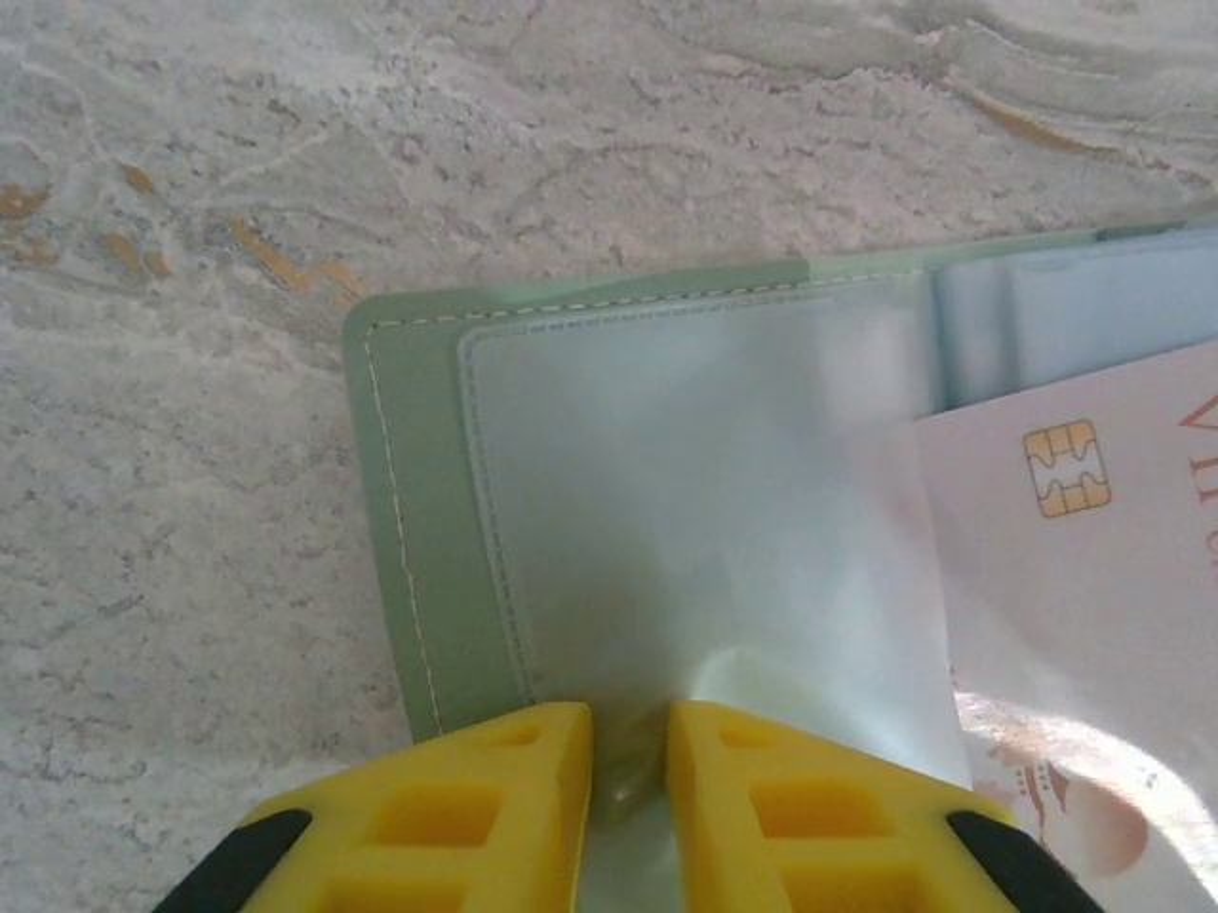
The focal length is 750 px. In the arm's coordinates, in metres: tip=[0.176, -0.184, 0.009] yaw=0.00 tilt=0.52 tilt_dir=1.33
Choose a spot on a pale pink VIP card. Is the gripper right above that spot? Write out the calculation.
Pale pink VIP card: pixel (1076, 485)
Going straight down, the gripper lands at: (628, 737)
Gap right in the picture ≈ 0.055 m
Gap up in the picture ≈ 0.031 m
Picture right, in the arm's axes = (cos(yaw), sin(yaw)) = (cos(0.00), sin(0.00)) = (1.000, 0.000)
Picture up, in the arm's axes = (-sin(yaw), cos(yaw)) = (0.000, 1.000)
Move = gap right × picture right + gap up × picture up = 0.055 × (1.000, 0.000) + 0.031 × (0.000, 1.000) = (0.055, 0.031) m
New position = tip + move = (0.176, -0.184) + (0.055, 0.031) = (0.231, -0.153) m
Length of the move = √(0.055² + 0.031²) = 0.063 m
Lined up (within 0.02 m)? 0.063 ≥ 0.02, so no
